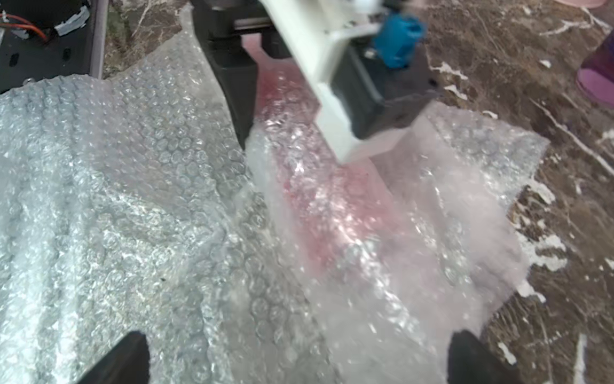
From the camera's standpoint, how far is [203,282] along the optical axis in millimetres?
226

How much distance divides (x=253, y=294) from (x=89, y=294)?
0.319 ft

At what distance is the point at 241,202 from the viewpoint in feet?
0.830

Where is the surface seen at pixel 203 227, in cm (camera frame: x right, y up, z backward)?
(-7.0, -2.1, -24.2)

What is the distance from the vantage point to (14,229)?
0.754 feet

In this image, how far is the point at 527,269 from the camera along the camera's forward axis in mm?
249

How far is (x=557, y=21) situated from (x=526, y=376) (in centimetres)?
35.3

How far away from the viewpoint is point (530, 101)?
323mm

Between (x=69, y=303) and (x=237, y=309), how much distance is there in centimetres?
9.9

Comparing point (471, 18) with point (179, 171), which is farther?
point (471, 18)

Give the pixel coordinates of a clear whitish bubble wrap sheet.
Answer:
[64,213]

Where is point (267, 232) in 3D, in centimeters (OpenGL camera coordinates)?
(-2.7, -2.4, -24.5)

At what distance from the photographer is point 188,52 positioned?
0.317 metres

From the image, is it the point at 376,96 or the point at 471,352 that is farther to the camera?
the point at 376,96

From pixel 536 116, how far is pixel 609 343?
168 mm

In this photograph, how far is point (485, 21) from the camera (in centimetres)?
37.4

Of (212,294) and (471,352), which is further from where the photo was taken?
(212,294)

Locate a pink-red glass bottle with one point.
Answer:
[319,213]

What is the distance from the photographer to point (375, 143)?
148mm
